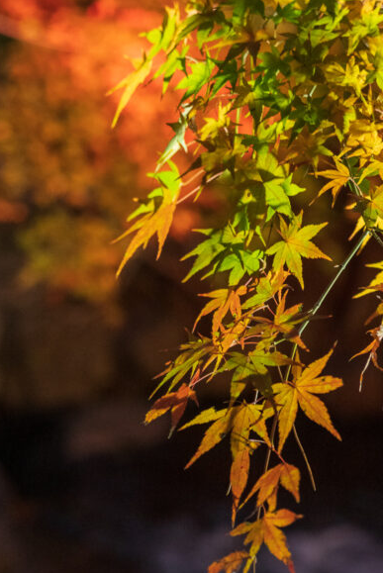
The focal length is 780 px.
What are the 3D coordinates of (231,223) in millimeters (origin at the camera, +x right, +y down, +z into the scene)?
(64, -102, 1245)

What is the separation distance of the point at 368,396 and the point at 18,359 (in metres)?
4.39

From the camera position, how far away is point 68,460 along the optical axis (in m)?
9.63

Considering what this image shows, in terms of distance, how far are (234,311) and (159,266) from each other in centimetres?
857

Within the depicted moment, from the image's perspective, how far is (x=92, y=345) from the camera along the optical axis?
32.6 feet

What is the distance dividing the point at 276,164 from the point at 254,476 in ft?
13.2

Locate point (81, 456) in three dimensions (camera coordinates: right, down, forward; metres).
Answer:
(-1.34, 2.09, 9.66)

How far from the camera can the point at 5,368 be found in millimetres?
9949

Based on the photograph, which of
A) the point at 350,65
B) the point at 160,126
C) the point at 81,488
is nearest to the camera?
the point at 350,65

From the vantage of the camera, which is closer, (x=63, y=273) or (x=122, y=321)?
(x=63, y=273)

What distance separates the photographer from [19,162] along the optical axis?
8.28 meters

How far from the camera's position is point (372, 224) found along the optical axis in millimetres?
1201

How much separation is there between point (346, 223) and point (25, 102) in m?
3.67

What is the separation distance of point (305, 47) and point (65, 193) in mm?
7306

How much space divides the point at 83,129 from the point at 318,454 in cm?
477

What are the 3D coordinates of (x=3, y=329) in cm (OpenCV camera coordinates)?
(-237, 54, 998)

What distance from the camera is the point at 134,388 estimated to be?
10.0m

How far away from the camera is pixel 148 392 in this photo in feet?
32.3

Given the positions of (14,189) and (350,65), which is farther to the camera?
(14,189)

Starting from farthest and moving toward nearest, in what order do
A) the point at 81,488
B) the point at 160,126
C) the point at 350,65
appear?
the point at 81,488 → the point at 160,126 → the point at 350,65

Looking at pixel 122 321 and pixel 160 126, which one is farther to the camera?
pixel 122 321

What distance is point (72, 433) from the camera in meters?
9.87

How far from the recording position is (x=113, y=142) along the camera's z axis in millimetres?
8154
